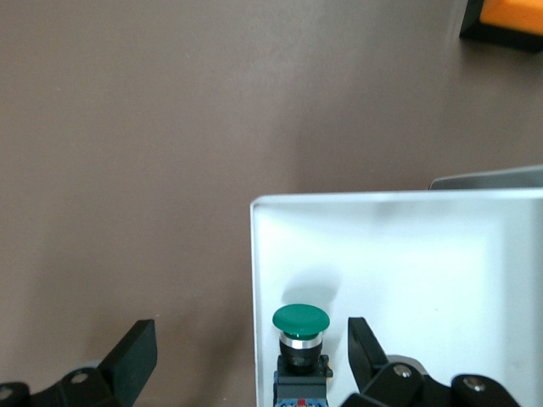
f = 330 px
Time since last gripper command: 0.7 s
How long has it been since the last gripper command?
0.7 seconds

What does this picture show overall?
A view from above of black gripper fingers near a green-capped push button in a white tray on a brownish surface, with part of an orange and black object in the top corner.

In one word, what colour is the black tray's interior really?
White

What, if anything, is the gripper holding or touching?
The gripper does not appear to be holding anything.

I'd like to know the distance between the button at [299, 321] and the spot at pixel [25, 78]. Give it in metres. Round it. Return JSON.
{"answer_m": 0.34}

